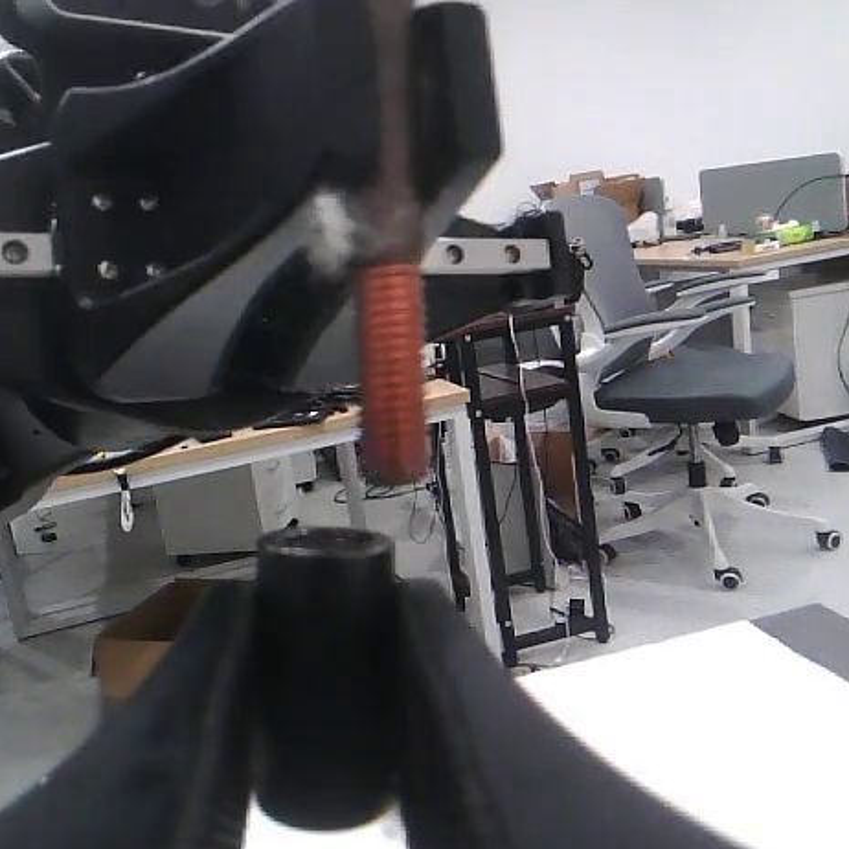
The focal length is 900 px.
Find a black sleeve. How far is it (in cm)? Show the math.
Location: (322, 699)
Endpoints: (326, 528), (326, 829)
Size in pixels = 829 − 528 = 301 px
Real size ≈ 3.4 cm
Distance = focal length × real size ÷ size in pixels = 900 × 3.4 ÷ 301 = 10.2 cm
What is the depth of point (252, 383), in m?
0.164
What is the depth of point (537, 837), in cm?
6.5
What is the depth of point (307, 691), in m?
0.105
